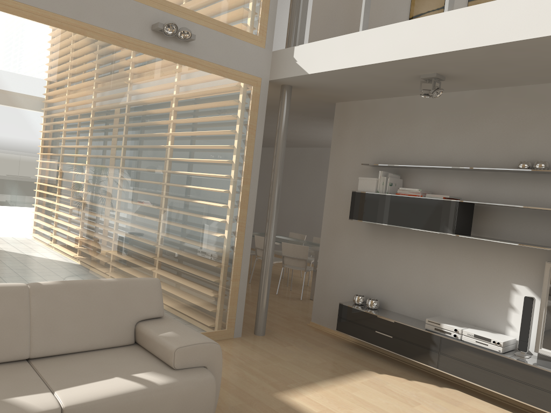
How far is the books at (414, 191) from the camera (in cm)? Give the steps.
Edges: (397, 190), (431, 192)
True span ~ 33.2 cm
Span in the image = sqrt((431 - 397)**2 + (192 - 190)**2) = 34 px
Focal length ~ 480 px
Depth = focal length * true span / span in the image = 480 * 33.2 / 34 = 468.7 cm
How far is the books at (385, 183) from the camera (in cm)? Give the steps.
Edges: (387, 171), (387, 193)
True span ~ 22.4 cm
Span in the image = 193 - 171 = 22 px
Depth = focal length * true span / span in the image = 480 * 22.4 / 22 = 488.7 cm
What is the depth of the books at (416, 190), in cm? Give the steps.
Edges: (397, 189), (431, 192)
True span ~ 33.2 cm
Span in the image = sqrt((431 - 397)**2 + (192 - 189)**2) = 34 px
Depth = focal length * true span / span in the image = 480 * 33.2 / 34 = 468.7 cm
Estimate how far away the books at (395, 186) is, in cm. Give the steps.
Edges: (394, 178), (394, 194)
True span ~ 16.6 cm
Span in the image = 194 - 178 = 16 px
Depth = focal length * true span / span in the image = 480 * 16.6 / 16 = 498.0 cm
